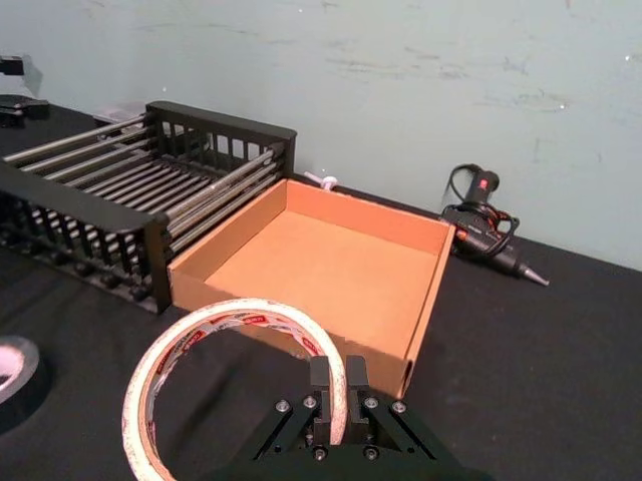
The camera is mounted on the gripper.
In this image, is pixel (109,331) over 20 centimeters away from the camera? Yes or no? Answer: Yes.
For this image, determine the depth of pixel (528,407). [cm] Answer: 27.5
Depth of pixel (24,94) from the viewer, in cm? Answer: 81.2
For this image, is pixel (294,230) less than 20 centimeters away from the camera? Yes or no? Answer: No.
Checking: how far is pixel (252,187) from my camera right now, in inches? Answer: 16.7
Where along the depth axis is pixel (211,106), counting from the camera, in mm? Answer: 609
